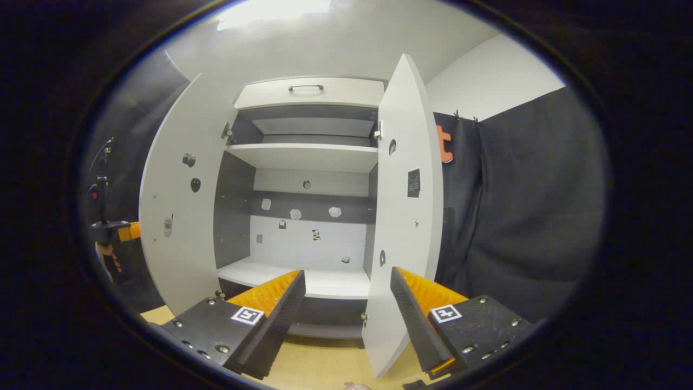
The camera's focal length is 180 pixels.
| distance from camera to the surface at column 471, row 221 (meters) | 0.72 |
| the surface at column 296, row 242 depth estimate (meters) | 0.63 |
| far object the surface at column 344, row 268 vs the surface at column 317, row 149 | surface at column 344, row 268 |
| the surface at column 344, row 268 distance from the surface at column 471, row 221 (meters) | 0.68 |
